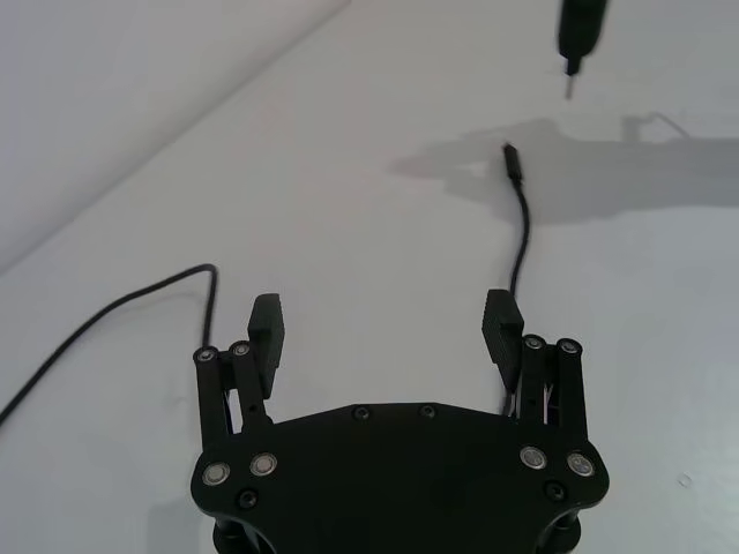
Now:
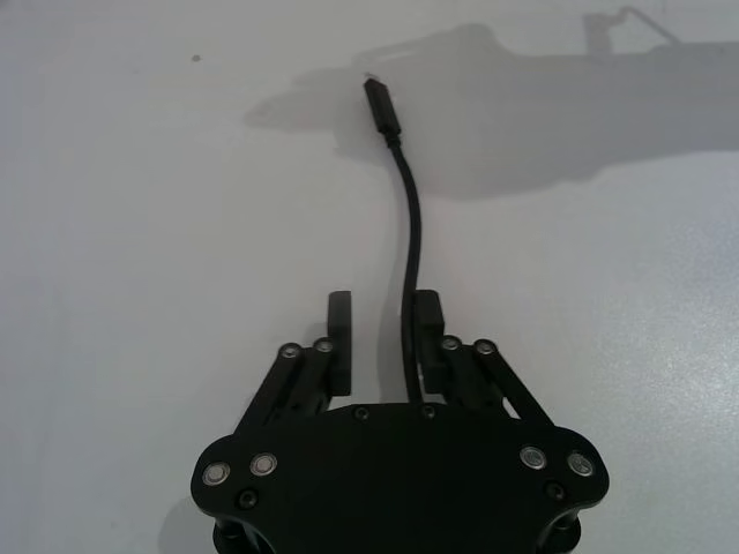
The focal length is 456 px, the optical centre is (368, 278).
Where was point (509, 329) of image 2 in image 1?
[547, 306]
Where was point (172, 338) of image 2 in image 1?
[332, 298]
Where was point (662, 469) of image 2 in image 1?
[637, 391]
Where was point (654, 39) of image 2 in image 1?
[671, 134]
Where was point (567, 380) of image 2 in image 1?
[581, 337]
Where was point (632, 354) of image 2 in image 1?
[626, 326]
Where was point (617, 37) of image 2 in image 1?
[644, 131]
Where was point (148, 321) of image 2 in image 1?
[317, 287]
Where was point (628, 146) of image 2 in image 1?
[643, 201]
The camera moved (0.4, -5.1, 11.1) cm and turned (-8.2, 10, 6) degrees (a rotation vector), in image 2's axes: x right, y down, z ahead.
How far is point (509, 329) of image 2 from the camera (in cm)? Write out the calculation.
In image 1: (547, 306)
Lens distortion: small
Without the rotation = (547, 306) rotated by (8.2, -10, -6) degrees = (459, 227)
Shift in y = 227 − 329 = -102 px
Pixels from centre = 227 − 278 = -51 px
Depth = (focal length × move down − pixels from centre × move ahead) / shift = (456 × (-5.1) − (-51) × 11.1) / (-102) = (-2325.6 − (-566.1)) / (-102) = -1759.5 / (-102) = 17.2 cm
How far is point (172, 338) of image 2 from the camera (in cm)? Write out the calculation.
In image 1: (332, 298)
Lens distortion: small
Without the rotation = (332, 298) rotated by (8.2, -10, -6) degrees = (249, 240)
Shift in y = 240 − 338 = -98 px
Pixels from centre = 240 − 278 = -38 px
Depth = (focal length × move down − pixels from centre × move ahead) / shift = (456 × (-5.1) − (-38) × 11.1) / (-98) = (-2325.6 − (-421.8)) / (-98) = -1903.8 / (-98) = 19.4 cm
